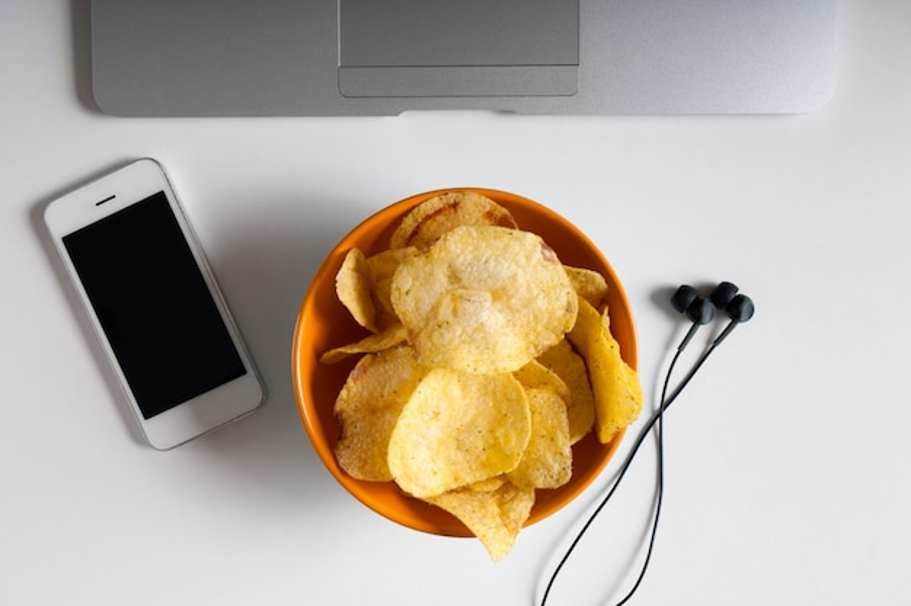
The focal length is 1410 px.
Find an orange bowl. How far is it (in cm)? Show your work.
Pixel: (344, 328)
Edge pixels: (300, 410), (620, 287)
Size in pixels = √((620 − 300)² + (410 − 287)²) = 343 px
Real size ≈ 14.6 cm
Distance = focal length × real size ÷ size in pixels = 1410 × 14.6 ÷ 343 = 60.0 cm
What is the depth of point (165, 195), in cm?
64.2
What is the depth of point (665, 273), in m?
0.65
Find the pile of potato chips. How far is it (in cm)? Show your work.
Pixel: (475, 366)
Edge pixels: (443, 197), (507, 552)
Size in pixels = √((507 − 443)² + (552 − 197)²) = 361 px
Real size ≈ 14.8 cm
Distance = focal length × real size ÷ size in pixels = 1410 × 14.8 ÷ 361 = 57.8 cm
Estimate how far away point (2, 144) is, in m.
0.65
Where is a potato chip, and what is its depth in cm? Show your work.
Pixel: (483, 299)
Edge pixels: (393, 305), (575, 294)
Size in pixels = √((575 − 393)² + (305 − 294)²) = 182 px
Real size ≈ 7.3 cm
Distance = focal length × real size ÷ size in pixels = 1410 × 7.3 ÷ 182 = 56.6 cm
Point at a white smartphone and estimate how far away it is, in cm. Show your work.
Pixel: (153, 305)
Edge pixels: (98, 179), (211, 427)
Size in pixels = √((211 − 98)² + (427 − 179)²) = 273 px
Real size ≈ 12.4 cm
Distance = focal length × real size ÷ size in pixels = 1410 × 12.4 ÷ 273 = 64.0 cm
